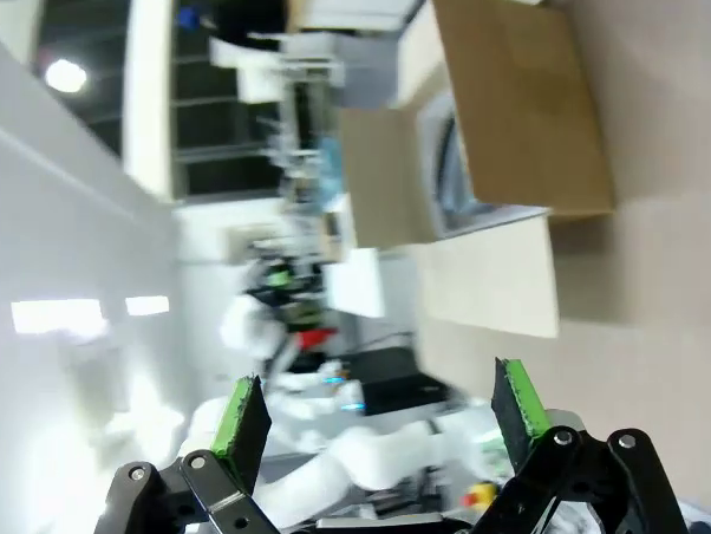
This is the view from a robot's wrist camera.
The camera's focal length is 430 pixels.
Range to the point at (76, 377)? 2.24 m
Range to the point at (13, 121)? 1.87 m
Range to the point at (70, 338)? 2.30 m
Range to the point at (232, 266)? 5.30 m
Range to the point at (545, 448)? 0.09 m
